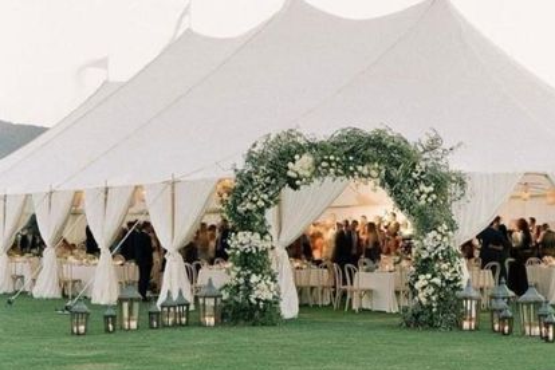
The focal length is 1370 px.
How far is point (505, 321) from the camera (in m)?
14.82
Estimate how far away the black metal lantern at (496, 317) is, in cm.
1510.2
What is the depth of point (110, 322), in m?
15.16
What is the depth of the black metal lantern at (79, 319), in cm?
1499.2
